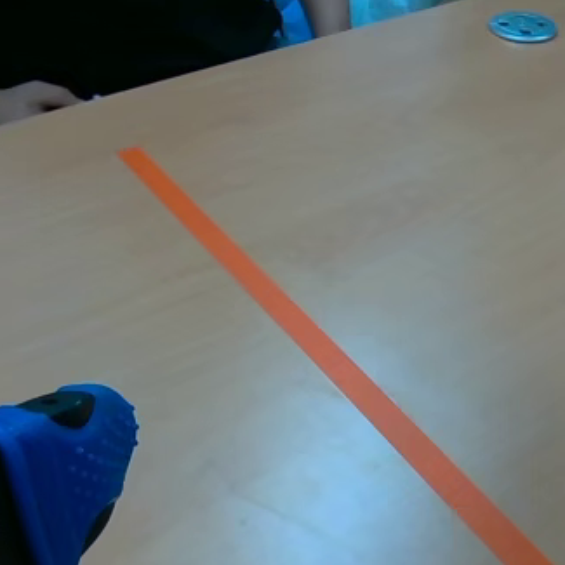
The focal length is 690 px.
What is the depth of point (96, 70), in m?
0.80
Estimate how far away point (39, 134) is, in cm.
56.0
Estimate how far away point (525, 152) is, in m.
0.57
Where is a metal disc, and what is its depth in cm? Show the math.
Location: (522, 26)
Edges: (489, 26), (557, 26)
Apparent span = 557 − 489 = 68 px
Physical span ≈ 7.4 cm
Depth = focal length × physical span / apparent span = 690 × 7.4 / 68 = 75.1 cm
